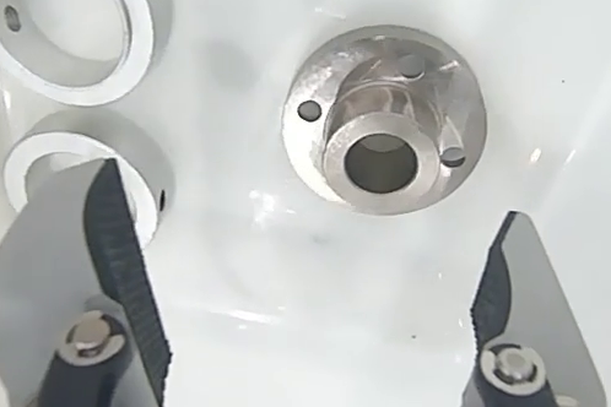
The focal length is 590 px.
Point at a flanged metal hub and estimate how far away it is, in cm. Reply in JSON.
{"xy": [383, 114], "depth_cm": 14.2}
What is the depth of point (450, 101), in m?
0.151
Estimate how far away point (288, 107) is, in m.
0.159
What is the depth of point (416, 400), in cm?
24.7
